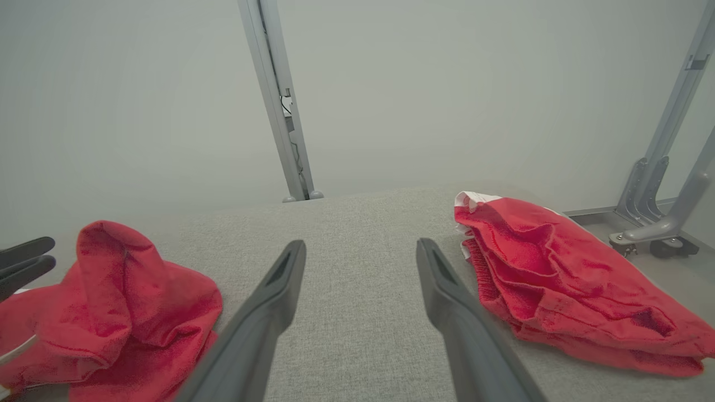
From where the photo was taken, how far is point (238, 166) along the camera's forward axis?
2.314 ft

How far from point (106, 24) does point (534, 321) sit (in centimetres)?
84.9

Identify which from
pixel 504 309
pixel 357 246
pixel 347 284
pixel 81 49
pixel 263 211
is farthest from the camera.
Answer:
pixel 81 49

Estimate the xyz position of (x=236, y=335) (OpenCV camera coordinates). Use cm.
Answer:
(-2.9, 2.7, 6.5)

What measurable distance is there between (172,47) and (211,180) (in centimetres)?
30.1

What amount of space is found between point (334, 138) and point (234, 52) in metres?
0.277

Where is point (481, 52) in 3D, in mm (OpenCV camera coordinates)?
(280, -385, 608)

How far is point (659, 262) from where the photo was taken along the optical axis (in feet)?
2.366

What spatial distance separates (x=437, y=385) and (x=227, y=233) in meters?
0.310

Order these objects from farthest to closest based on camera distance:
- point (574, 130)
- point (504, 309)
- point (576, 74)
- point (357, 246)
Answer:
point (574, 130), point (576, 74), point (357, 246), point (504, 309)

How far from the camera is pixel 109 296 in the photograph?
164 mm

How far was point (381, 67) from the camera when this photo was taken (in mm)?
615

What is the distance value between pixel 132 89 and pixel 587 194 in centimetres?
124.3

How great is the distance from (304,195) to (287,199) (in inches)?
1.91

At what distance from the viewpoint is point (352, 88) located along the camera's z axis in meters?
0.637

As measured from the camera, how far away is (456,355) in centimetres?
7.1

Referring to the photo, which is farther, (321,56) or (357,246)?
(321,56)

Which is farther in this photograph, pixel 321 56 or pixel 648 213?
pixel 648 213

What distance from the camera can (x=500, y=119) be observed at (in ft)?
2.271

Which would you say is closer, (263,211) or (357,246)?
(357,246)

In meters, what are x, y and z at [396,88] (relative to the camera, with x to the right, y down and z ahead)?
(0.093, -0.316, 0.642)

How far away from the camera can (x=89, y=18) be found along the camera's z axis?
515 millimetres

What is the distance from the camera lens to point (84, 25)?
0.522 metres
